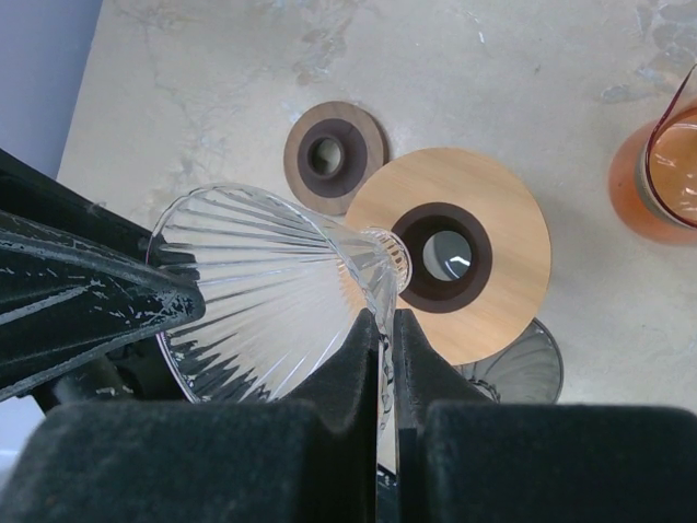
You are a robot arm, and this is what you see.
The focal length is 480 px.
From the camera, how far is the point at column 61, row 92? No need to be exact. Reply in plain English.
Around 23 in.
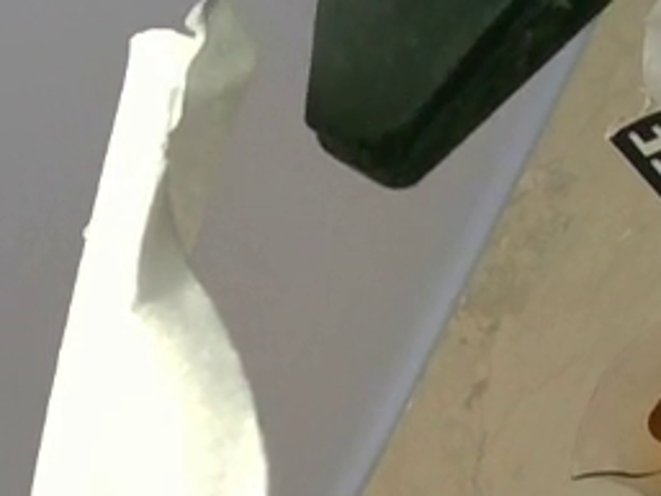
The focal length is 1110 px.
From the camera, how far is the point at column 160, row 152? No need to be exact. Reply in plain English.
Around 3 in.
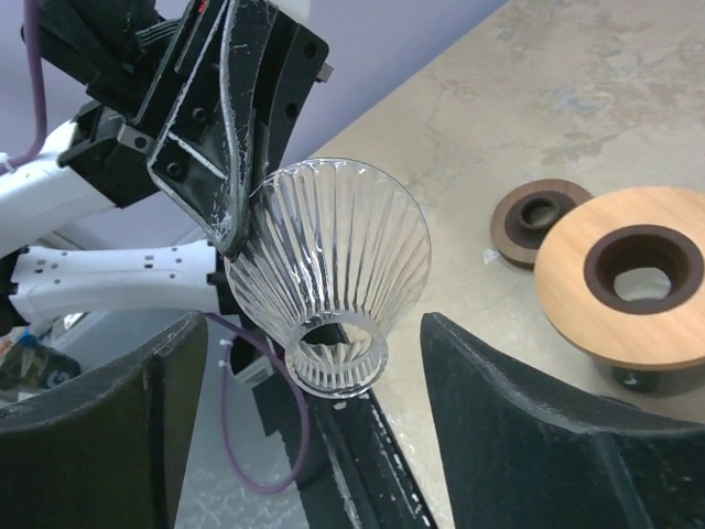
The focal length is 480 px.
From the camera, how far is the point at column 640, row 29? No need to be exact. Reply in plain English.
Around 22 in.
